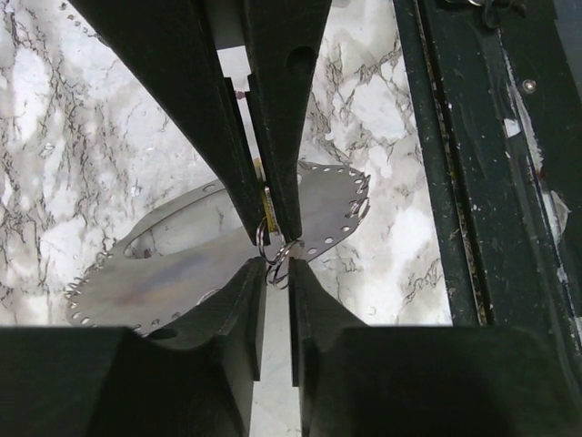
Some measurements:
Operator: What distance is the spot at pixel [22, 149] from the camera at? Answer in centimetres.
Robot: 24.5 centimetres
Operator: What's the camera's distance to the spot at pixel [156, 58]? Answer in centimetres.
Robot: 7.6 centimetres
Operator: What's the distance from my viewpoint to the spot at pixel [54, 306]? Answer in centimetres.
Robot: 22.3 centimetres
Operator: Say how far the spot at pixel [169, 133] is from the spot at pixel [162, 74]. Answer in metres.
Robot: 0.193 metres
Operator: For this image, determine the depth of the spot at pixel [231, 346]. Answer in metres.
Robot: 0.069 metres
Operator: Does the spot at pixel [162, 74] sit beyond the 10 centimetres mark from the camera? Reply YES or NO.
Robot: NO
